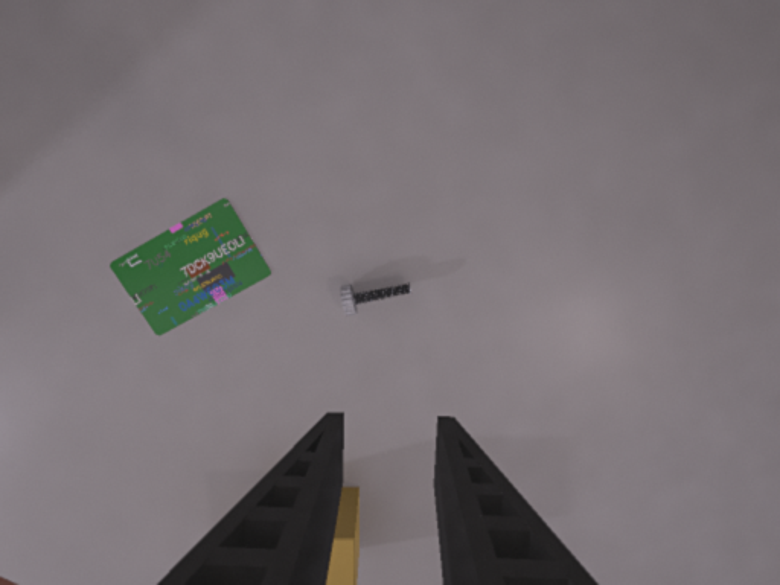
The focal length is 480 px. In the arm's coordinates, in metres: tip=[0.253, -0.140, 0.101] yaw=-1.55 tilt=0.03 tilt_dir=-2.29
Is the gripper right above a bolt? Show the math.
Bolt: pixel (367, 296)
Where the gripper would land: (387, 278)
Gap right in the picture ≈ -0.012 m
Gap up in the picture ≈ -0.009 m
Picture right, in the arm's axes = (cos(yaw), sin(yaw)) = (cos(-1.55), sin(-1.55)) = (0.021, -1.000)
Picture up, in the arm's axes = (-sin(yaw), cos(yaw)) = (1.000, 0.021)
Move = gap right * picture right + gap up * picture up = -0.012 * (0.021, -1.000) + (-0.009) * (1.000, 0.021) = (-0.009, 0.012) m
Goal = tip + move = (0.253, -0.140) + (-0.009, 0.012) = (0.244, -0.128) m
Length of the move = sqrt((-0.009)^2 + 0.012^2) = 0.015 m
Lined up (within 0.02 m)? 0.015 < 0.02, so yes
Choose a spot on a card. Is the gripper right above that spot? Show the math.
Card: pixel (191, 267)
Where the gripper would land: (387, 278)
Gap right in the picture ≈ -0.122 m
Gap up in the picture ≈ 0.004 m
Picture right, in the arm's axes = (cos(yaw), sin(yaw)) = (cos(-1.55), sin(-1.55)) = (0.021, -1.000)
Picture up, in the arm's axes = (-sin(yaw), cos(yaw)) = (1.000, 0.021)
Move = gap right * picture right + gap up * picture up = -0.122 * (0.021, -1.000) + 0.004 * (1.000, 0.021) = (0.001, 0.122) m
Goal = tip + move = (0.253, -0.140) + (0.001, 0.122) = (0.254, -0.018) m
Length of the move = sqrt(0.001^2 + 0.122^2) = 0.122 m
Lined up (within 0.02 m)? 0.122 >= 0.02, so no
